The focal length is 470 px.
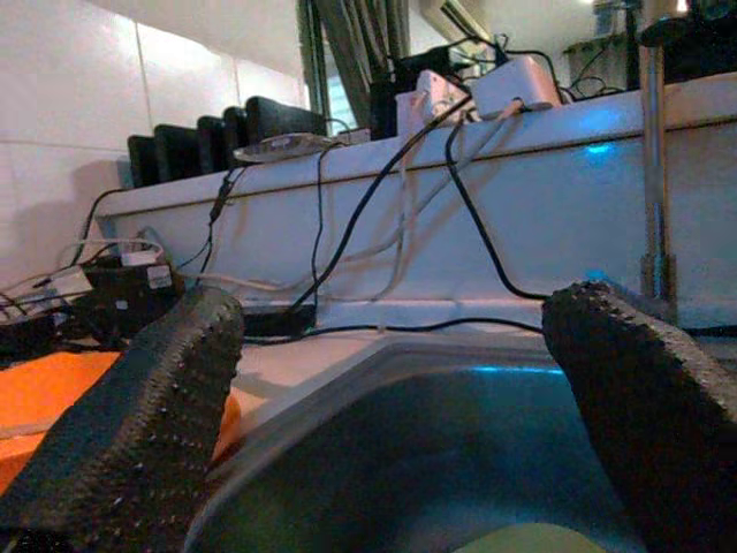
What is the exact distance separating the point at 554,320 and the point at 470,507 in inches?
16.20

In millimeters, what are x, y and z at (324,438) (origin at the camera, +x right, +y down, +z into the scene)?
(-38, 136, 368)

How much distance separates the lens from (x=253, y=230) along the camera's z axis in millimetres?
690

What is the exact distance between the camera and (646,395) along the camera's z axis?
72 mm

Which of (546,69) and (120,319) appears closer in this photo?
(546,69)

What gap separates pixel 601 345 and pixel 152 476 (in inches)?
2.95

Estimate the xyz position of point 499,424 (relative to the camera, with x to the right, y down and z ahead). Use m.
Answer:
(0.125, 0.151, 0.446)

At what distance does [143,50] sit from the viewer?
974mm

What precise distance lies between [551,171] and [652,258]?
13.1cm

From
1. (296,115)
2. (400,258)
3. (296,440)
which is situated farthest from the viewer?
(296,115)

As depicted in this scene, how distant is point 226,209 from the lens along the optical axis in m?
0.721

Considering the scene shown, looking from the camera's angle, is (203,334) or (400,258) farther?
(400,258)

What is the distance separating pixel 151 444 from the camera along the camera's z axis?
5.8cm

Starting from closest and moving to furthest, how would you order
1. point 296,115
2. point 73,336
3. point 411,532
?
point 411,532 < point 73,336 < point 296,115

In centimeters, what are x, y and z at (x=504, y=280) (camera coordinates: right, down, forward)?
(13.0, 1.1, 44.7)

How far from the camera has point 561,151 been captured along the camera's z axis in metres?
0.469

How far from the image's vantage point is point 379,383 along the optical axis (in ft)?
1.447

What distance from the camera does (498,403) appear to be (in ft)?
1.462

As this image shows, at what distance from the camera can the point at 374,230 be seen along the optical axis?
0.589 m

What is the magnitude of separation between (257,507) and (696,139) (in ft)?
1.565

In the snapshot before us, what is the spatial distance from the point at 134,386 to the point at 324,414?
1.100ft

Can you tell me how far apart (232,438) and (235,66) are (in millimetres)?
1120
